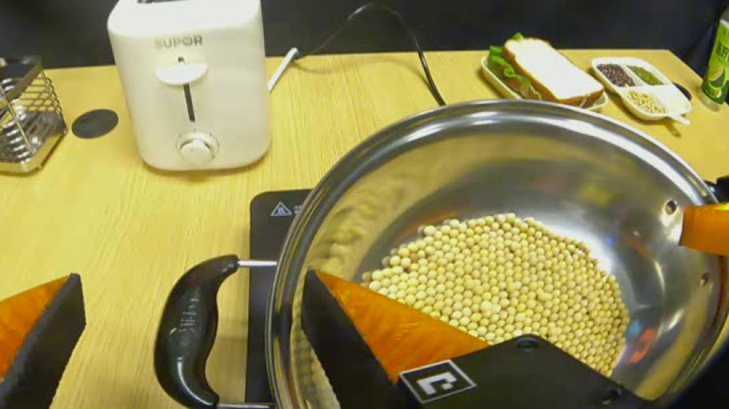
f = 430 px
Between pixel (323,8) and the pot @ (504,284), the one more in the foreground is the pot @ (504,284).
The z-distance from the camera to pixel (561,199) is 26.7 cm.
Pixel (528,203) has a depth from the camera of 26.8 cm.
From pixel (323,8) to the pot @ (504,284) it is 47.9 cm.
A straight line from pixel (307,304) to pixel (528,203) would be 17.6 cm long.
